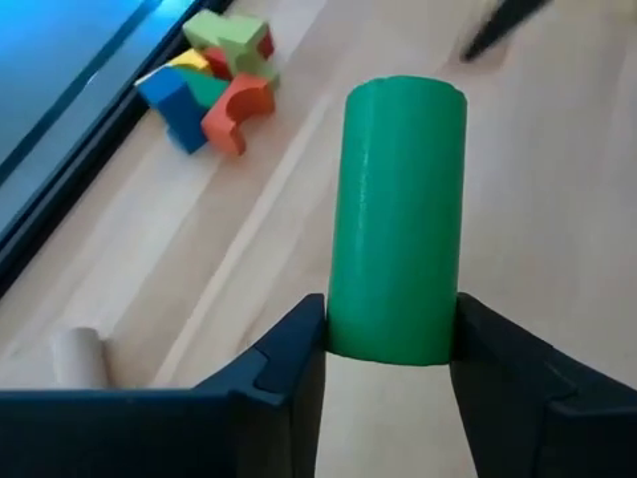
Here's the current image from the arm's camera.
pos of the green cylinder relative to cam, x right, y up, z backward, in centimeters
1.3, 0.5, -9.1
